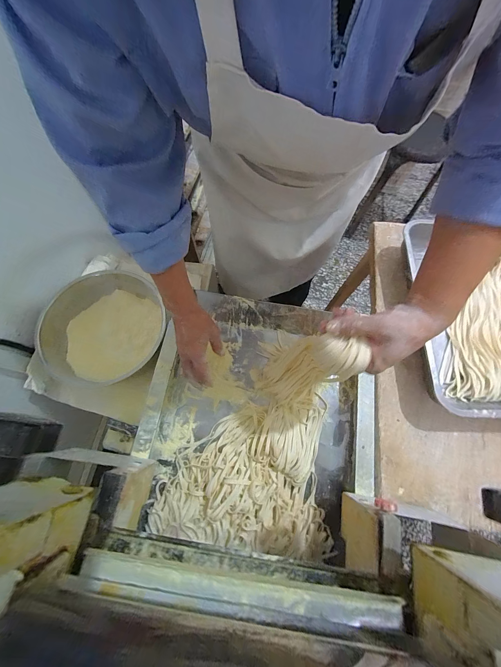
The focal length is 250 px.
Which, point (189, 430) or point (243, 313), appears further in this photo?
point (243, 313)

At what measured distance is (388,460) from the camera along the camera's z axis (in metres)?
0.443

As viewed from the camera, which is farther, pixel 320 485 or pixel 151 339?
pixel 151 339

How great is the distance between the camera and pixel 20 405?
53.4 cm

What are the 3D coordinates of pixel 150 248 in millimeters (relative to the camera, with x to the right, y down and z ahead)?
(-131, -112, 331)

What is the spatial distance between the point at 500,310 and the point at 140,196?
2.291 ft

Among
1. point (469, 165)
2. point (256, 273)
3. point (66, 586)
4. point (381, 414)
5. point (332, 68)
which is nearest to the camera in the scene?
point (332, 68)

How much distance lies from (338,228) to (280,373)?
0.369m

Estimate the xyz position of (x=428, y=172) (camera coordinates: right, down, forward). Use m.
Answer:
(1.059, -0.961, 1.504)

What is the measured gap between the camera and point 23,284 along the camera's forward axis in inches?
19.86

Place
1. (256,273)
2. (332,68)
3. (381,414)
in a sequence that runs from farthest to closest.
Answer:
(256,273) > (381,414) > (332,68)

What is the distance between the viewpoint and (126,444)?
0.495 metres

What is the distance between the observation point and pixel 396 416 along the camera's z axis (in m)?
0.466

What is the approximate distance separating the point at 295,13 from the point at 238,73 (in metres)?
0.052

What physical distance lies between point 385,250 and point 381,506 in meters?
0.508

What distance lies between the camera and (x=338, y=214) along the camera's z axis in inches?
22.51

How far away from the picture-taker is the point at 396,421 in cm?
46.3

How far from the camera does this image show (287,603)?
209 millimetres

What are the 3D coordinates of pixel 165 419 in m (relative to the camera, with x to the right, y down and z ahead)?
(-0.169, 0.172, 0.502)

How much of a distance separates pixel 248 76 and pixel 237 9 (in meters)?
0.034

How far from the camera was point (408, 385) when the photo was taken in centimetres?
48.1

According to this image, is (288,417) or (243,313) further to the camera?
(243,313)

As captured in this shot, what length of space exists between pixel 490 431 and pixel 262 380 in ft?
1.408
